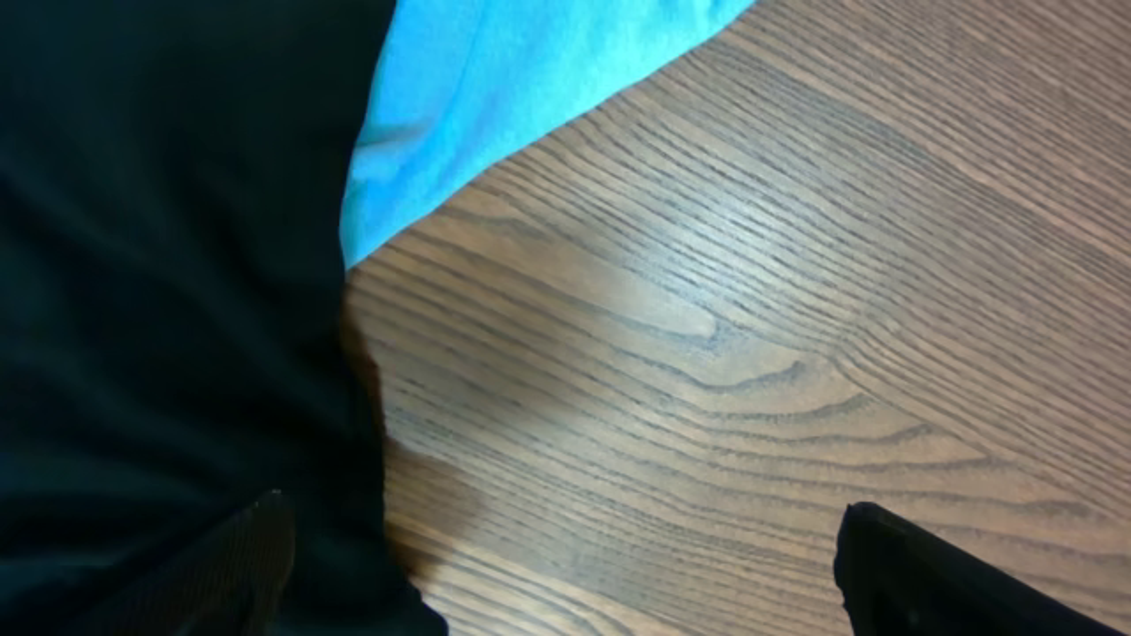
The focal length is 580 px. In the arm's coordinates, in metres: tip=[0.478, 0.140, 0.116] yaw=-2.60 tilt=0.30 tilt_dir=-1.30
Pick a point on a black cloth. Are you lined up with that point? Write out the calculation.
Black cloth: at (186, 403)
Going straight down, the gripper lands at: (538, 355)
Gap right in the picture ~ -0.112 m
Gap up in the picture ~ -0.008 m
Picture right, in the arm's axes = (cos(yaw), sin(yaw)) = (cos(-2.60), sin(-2.60)) = (-0.857, -0.516)
Picture up, in the arm's axes = (-sin(yaw), cos(yaw)) = (0.516, -0.857)
Move = gap right * picture right + gap up * picture up = -0.112 * (-0.857, -0.516) + (-0.008) * (0.516, -0.857) = (0.092, 0.065) m
Goal = tip + move = (0.478, 0.140) + (0.092, 0.065) = (0.570, 0.205) m
Distance to move = sqrt(0.092**2 + 0.065**2) = 0.113 m
Lined up (within 0.02 m)? 0.113 >= 0.02, so no
